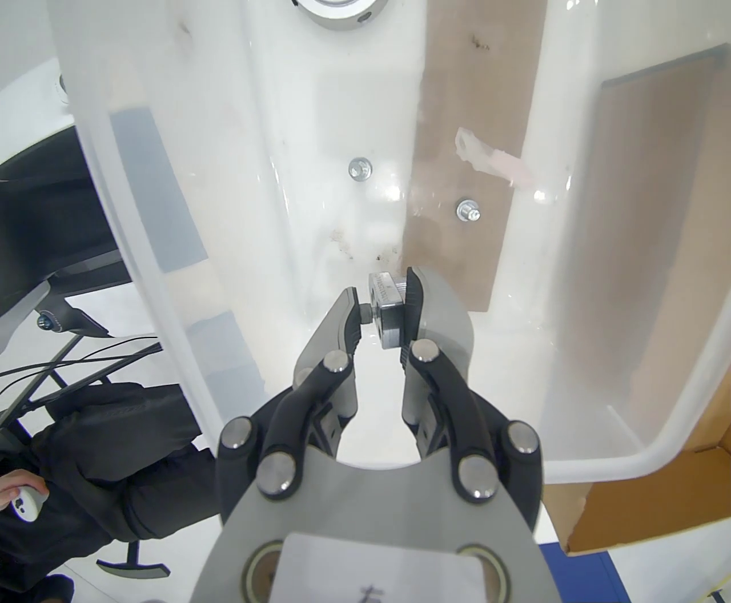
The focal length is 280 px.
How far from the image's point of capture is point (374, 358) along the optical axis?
0.693ft

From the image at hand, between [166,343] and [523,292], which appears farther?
[523,292]

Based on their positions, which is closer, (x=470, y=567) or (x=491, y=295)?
(x=470, y=567)

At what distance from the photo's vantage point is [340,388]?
0.083 metres

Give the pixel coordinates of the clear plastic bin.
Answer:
(617, 451)

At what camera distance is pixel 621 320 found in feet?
0.436

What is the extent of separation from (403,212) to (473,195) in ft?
0.134

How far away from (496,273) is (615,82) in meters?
0.112

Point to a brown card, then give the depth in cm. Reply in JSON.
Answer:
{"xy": [477, 88], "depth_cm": 13.6}

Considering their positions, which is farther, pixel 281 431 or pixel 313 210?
pixel 313 210

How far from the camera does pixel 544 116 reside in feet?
0.461

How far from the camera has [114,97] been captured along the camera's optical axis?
69 millimetres

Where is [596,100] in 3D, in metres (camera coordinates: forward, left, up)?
(0.134, -0.112, 0.097)

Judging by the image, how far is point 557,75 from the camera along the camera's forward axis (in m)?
0.132

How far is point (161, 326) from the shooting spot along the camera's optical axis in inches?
3.52

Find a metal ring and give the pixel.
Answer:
[337, 8]

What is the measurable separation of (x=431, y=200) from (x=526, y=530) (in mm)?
148

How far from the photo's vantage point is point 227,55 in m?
0.128

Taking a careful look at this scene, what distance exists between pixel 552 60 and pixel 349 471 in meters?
0.193

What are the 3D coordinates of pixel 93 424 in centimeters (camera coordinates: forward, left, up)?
(58.7, 67.7, -32.1)
